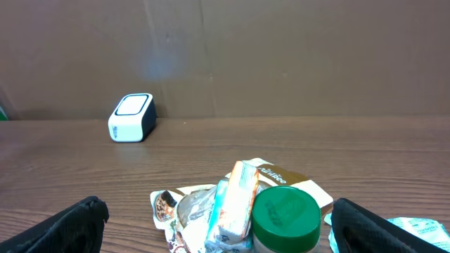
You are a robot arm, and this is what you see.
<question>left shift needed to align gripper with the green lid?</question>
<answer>No.</answer>
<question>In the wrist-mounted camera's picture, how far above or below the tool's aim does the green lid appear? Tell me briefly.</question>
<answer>Around 9.3 cm down, I think.</answer>
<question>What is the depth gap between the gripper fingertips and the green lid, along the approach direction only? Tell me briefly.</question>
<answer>8.5 cm forward.</answer>
